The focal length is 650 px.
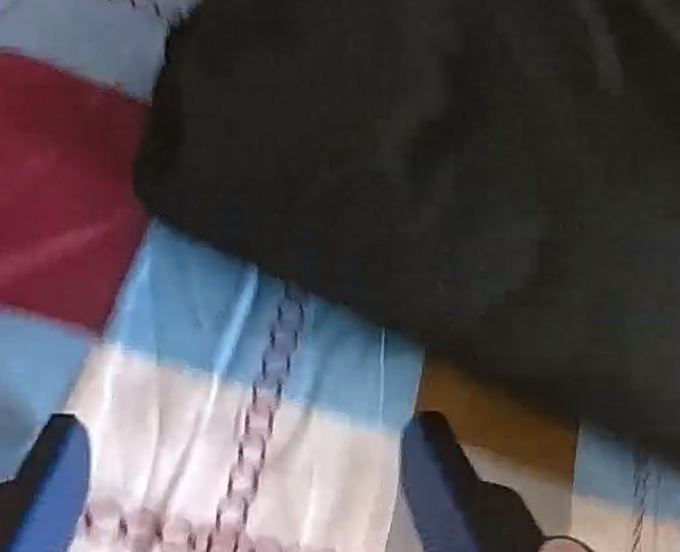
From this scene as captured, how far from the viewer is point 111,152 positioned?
0.500 feet

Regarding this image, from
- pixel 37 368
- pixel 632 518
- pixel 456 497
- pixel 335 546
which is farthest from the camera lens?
pixel 632 518

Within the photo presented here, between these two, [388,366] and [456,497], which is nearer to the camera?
[456,497]

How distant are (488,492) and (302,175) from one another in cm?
7.8

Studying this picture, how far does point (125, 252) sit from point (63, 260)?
0.049ft

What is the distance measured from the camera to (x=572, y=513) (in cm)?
19.1

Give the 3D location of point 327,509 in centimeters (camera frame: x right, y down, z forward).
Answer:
(-0.2, 5.4, 14.6)

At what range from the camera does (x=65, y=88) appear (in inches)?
5.99

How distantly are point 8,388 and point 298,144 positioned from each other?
8.0cm

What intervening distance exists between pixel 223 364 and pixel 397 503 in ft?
0.185

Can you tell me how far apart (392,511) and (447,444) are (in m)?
0.057

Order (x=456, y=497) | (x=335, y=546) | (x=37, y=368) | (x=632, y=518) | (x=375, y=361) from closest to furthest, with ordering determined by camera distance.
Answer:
1. (x=456, y=497)
2. (x=37, y=368)
3. (x=335, y=546)
4. (x=375, y=361)
5. (x=632, y=518)

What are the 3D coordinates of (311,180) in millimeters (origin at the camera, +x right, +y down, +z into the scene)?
(-6, -21, 141)

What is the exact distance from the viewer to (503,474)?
0.181 meters

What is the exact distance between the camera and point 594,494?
0.656 feet

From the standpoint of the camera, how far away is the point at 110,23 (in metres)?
0.170

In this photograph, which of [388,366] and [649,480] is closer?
[388,366]

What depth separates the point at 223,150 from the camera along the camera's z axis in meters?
0.140

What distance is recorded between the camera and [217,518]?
131 mm

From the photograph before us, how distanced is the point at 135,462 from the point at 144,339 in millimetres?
27

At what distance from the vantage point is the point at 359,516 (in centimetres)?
15.1

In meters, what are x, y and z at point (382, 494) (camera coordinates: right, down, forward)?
(0.011, 0.054, 0.156)
